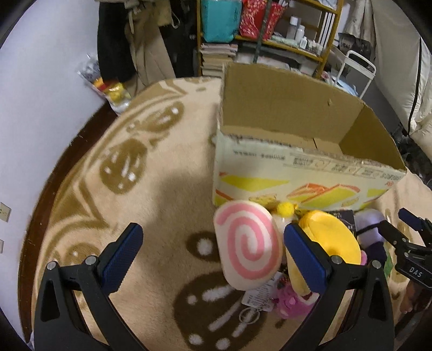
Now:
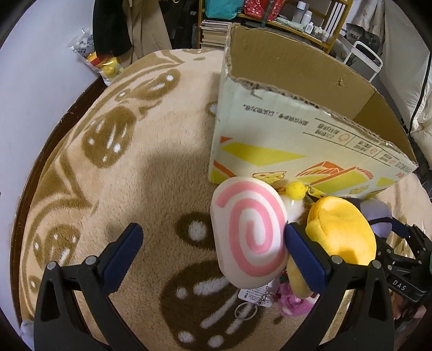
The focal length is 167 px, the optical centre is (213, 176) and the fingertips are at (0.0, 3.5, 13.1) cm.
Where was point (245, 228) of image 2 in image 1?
[241, 240]
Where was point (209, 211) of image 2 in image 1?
[214, 230]
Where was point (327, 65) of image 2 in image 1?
[315, 89]
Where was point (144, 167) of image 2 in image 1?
[157, 194]
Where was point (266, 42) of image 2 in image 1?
[257, 76]
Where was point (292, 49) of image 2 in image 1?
[281, 79]
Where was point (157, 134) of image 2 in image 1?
[167, 164]
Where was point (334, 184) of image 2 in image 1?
[324, 200]
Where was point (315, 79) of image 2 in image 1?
[307, 103]
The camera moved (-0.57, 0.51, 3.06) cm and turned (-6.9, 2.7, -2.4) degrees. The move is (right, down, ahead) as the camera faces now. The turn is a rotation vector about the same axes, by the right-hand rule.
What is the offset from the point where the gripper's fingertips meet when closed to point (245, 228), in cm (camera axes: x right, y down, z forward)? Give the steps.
In image 1: (241, 240)
Lens distortion: small
Corrected for the turn = (241, 240) rotated by (6.9, -2.7, 2.4) degrees = (230, 218)
Shift in x = 230 - 245 = -15 px
Pixels from centre = 230 - 213 = 17 px
Depth = (focal length × move right - pixels from centre × move ahead) / shift = (167 × (-0.57) - 17 × 3.06) / (-15) = (-95.19 - 52.02) / (-15) = -147.21 / (-15) = 9.8 cm
Right of the camera ≈ 2.0 cm
Down from the camera ≈ 3.2 cm
Offset = (right, down, depth) - fingertips = (2.0, 3.2, 9.8) - (0.0, 3.5, 13.1) = (2.0, -0.3, -3.3) cm
Between the fingers? maybe
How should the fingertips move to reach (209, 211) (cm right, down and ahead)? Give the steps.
In image 1: (214, 230)
Lens distortion: small
Corrected for the turn = (214, 230) rotated by (6.9, -2.7, 2.4) degrees = (204, 208)
Shift in x = 204 - 209 = -5 px, too small to triangulate
Estimated depth ≈ 15.5 cm
Right of the camera ≈ -0.4 cm
Down from the camera ≈ 3.4 cm
Offset = (right, down, depth) - fingertips = (-0.4, 3.4, 15.5) - (0.0, 3.5, 13.1) = (-0.4, -0.1, 2.4) cm
Between the fingers? no
